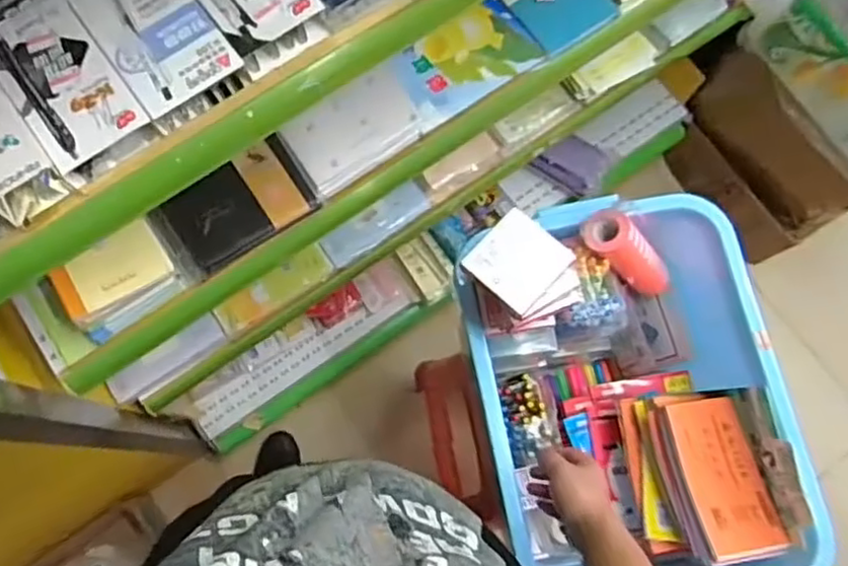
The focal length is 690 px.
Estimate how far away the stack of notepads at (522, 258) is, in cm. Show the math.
Endpoints: (499, 221), (584, 299)
Physical size ≈ 12.3 cm
Apparent size = √((584 - 499)² + (299 - 221)²) = 115 px
Distance from the camera = focal length · physical size / apparent size = 690 · 12.3 / 115 = 73.8 cm
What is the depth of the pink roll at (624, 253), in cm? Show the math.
Endpoints: (592, 215), (667, 290)
Physical size ≈ 13.5 cm
Apparent size = √((667 - 592)² + (290 - 215)²) = 106 px
Distance from the camera = focal length · physical size / apparent size = 690 · 13.5 / 106 = 87.9 cm
